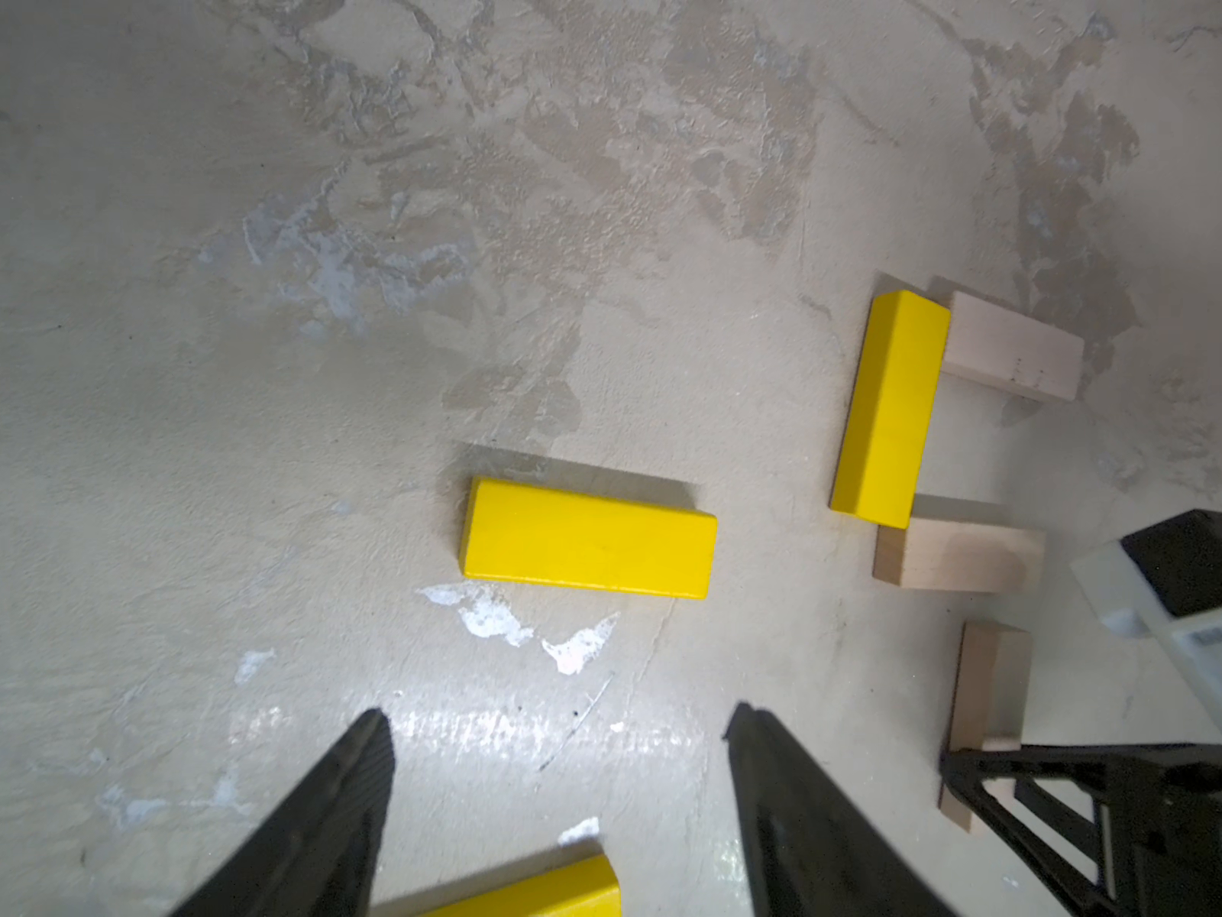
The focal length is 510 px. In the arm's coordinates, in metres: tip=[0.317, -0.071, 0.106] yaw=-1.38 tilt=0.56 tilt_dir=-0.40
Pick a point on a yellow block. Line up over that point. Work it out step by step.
Yellow block: at (543, 536)
Going straight down, the gripper lands at: (492, 595)
Error right in the image ~ 0.014 m
Error up in the image ~ 0.022 m
Image right, in the arm's axes = (cos(yaw), sin(yaw)) = (cos(-1.38), sin(-1.38)) = (0.190, -0.982)
Image up, in the arm's axes = (-sin(yaw), cos(yaw)) = (0.982, 0.190)
Move = error right * image right + error up * image up = 0.014 * (0.190, -0.982) + 0.022 * (0.982, 0.190) = (0.024, -0.010) m
New position = tip + move = (0.317, -0.071) + (0.024, -0.010) = (0.341, -0.081) m
Length of the move = sqrt(0.024**2 + (-0.010)**2) = 0.026 m
Lined up before moving (within 0.02 m)? 0.026 >= 0.02, so no
